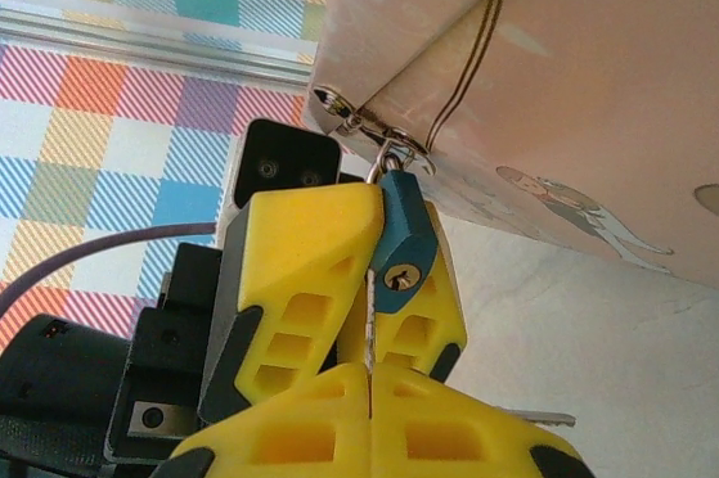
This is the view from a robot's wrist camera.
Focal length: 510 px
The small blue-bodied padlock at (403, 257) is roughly 13 millimetres across.
